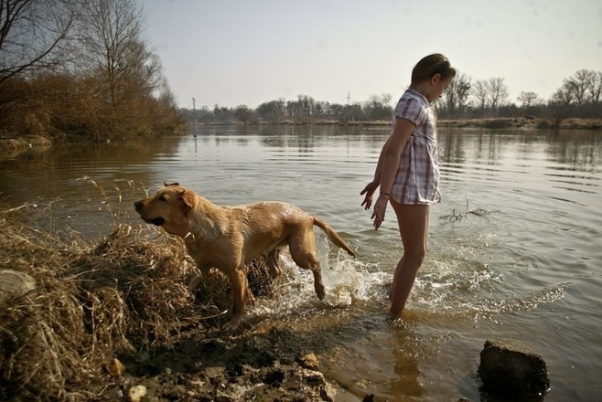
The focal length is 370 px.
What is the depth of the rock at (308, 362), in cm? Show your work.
Edges: (297, 361), (318, 361)
Physical size ≈ 18.1 cm
Apparent size = 318 - 297 = 21 px
Distance = focal length × physical size / apparent size = 370 × 18.1 / 21 = 318.9 cm
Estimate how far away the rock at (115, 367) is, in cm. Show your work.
Edges: (108, 361), (122, 375)
Physical size ≈ 14.7 cm
Apparent size = √((122 - 108)² + (375 - 361)²) = 20 px
Distance = focal length × physical size / apparent size = 370 × 14.7 / 20 = 271.9 cm
